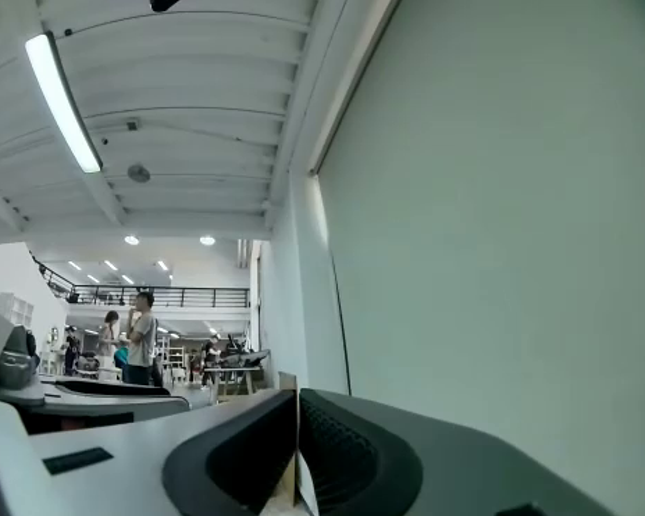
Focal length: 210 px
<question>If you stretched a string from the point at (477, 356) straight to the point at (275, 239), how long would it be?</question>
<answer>Approx. 2.11 metres</answer>
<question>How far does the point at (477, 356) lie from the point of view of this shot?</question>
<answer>Approx. 0.48 metres</answer>
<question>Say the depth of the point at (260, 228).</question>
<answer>Approx. 2.63 metres</answer>
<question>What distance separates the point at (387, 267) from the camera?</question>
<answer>Approx. 0.91 metres</answer>
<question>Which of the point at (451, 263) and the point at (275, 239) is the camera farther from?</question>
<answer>The point at (275, 239)</answer>
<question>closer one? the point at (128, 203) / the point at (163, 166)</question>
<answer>The point at (163, 166)</answer>
